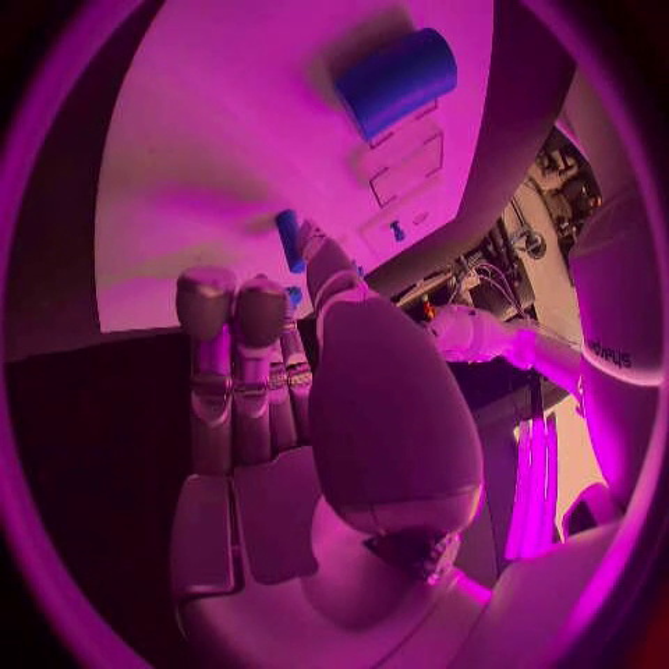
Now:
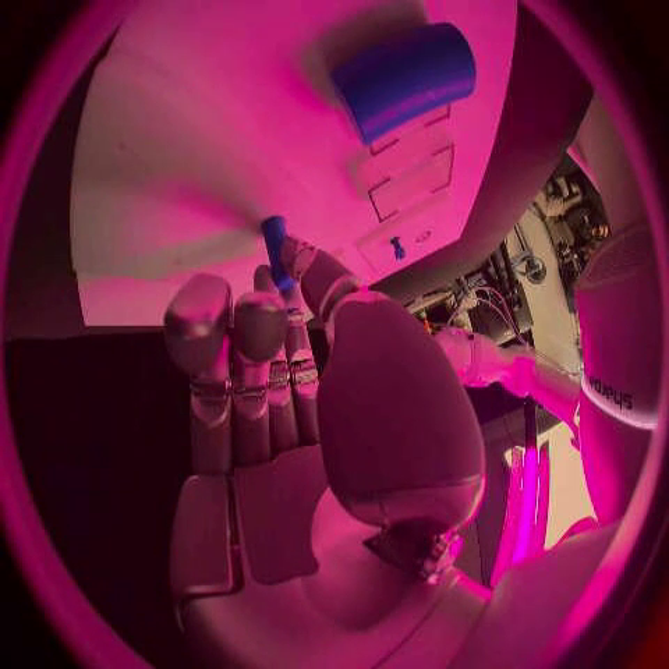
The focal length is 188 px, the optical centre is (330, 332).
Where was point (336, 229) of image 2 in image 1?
[340, 217]
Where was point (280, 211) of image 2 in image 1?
[291, 204]
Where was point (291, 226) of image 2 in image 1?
[302, 217]
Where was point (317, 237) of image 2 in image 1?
[324, 225]
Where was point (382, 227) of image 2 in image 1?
[382, 213]
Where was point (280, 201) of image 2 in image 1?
[291, 195]
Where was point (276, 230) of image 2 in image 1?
[289, 222]
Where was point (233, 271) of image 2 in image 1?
[247, 263]
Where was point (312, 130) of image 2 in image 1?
[319, 130]
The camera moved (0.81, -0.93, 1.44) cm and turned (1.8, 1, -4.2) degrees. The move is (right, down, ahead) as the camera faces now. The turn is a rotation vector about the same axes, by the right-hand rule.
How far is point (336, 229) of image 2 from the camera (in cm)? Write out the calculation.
In image 1: (340, 217)
Lens distortion: too large to triangulate
Estimated depth ≈ 16.5 cm
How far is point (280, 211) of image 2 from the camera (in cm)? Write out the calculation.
In image 1: (291, 204)
Lens distortion: too large to triangulate
Estimated depth ≈ 12.1 cm
